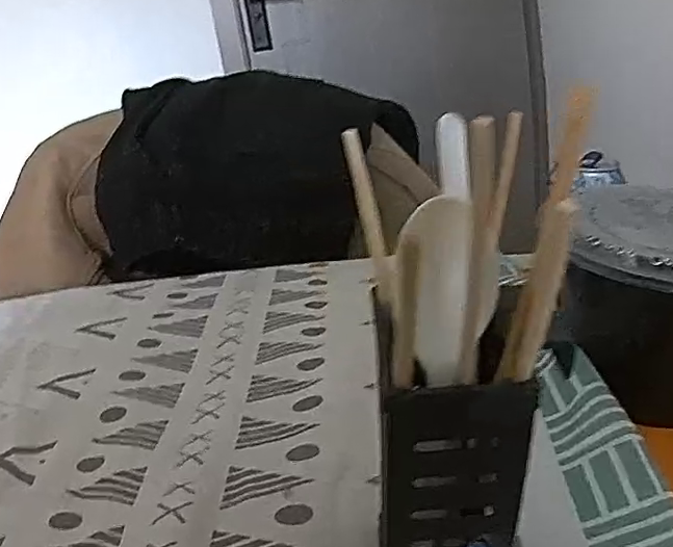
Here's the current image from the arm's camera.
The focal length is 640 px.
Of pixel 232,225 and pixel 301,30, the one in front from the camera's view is pixel 232,225.
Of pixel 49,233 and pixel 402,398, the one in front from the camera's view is pixel 402,398.
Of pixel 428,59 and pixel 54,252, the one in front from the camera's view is pixel 54,252.
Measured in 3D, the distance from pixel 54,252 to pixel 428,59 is 52.1in.
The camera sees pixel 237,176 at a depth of 24.8in.
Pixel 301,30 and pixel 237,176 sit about 45.3in from each other.
